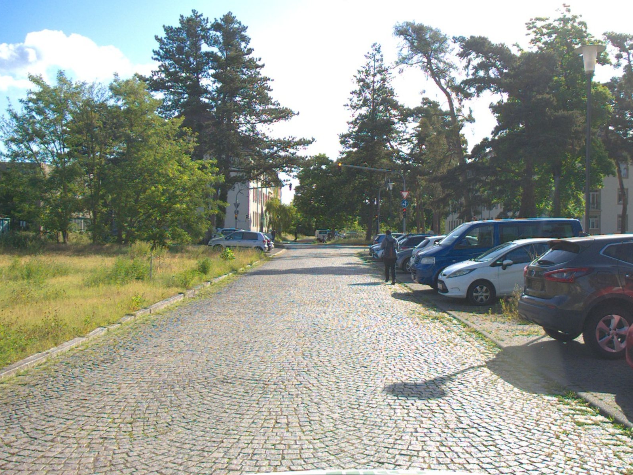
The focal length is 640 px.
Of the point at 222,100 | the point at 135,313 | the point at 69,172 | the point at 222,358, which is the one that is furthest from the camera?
the point at 222,100

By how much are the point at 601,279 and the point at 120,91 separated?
34.7m

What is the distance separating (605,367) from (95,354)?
648 centimetres

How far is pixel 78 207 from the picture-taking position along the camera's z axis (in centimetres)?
3643

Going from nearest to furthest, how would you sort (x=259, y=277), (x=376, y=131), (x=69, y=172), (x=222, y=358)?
(x=222, y=358), (x=259, y=277), (x=69, y=172), (x=376, y=131)

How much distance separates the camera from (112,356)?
8243 mm

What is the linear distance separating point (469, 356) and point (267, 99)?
2134 inches

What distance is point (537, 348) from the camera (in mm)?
9056

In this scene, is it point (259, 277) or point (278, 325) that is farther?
point (259, 277)

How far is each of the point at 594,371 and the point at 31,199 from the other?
36080 mm

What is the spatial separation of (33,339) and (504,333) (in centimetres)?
709

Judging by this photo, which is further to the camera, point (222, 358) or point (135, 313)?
point (135, 313)

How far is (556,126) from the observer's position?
4179cm

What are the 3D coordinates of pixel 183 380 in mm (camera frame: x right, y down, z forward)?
(-1377, 1410, 6678)

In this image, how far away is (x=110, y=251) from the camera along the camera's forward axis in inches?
1402

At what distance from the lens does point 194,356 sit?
26.2 feet

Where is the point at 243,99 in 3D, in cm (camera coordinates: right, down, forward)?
(-689, -1239, 6032)

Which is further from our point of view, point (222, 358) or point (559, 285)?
point (559, 285)

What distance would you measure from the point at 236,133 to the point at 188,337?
5108cm

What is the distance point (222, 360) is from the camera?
7.72 meters

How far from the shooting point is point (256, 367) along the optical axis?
23.6 feet

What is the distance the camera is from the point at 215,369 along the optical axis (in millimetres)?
7133

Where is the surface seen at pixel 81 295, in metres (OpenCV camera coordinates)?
(-5.06, 1.20, 14.02)
